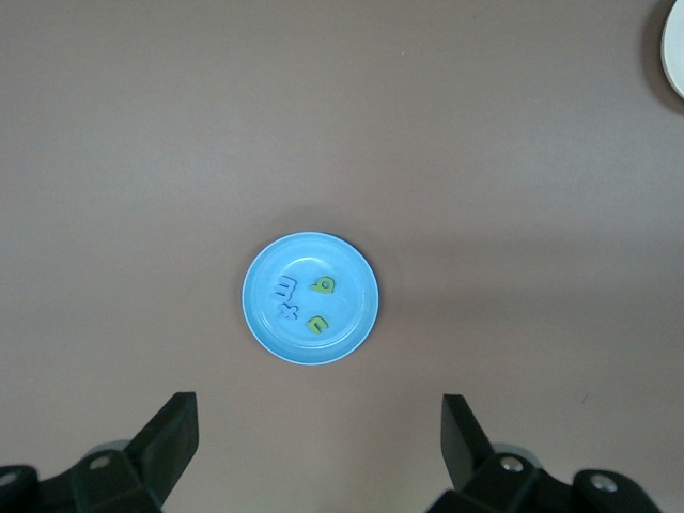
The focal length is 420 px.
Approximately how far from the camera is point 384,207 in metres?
0.613

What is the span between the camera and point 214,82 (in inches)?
23.08

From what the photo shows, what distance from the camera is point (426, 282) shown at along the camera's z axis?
2.063 feet

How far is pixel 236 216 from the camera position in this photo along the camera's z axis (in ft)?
2.012

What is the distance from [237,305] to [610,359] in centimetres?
59.0

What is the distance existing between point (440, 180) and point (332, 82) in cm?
20.8

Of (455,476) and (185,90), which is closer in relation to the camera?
(455,476)

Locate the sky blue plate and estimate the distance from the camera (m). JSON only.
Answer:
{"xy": [355, 306], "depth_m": 0.628}

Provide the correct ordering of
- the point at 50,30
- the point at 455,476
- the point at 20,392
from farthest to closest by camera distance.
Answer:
the point at 20,392, the point at 50,30, the point at 455,476

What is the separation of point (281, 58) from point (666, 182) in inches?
23.30

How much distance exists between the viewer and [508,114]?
0.594 meters

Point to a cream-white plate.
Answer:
(675, 48)

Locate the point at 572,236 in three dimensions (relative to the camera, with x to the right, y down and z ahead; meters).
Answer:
(0.342, -0.037, 0.620)

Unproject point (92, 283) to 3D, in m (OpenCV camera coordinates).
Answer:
(-0.386, 0.035, 0.627)

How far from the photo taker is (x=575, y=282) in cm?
63.0

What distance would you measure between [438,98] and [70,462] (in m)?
0.813

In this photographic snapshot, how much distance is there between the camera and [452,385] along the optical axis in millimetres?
652

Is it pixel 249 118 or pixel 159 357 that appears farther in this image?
pixel 159 357

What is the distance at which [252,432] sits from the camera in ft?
2.176
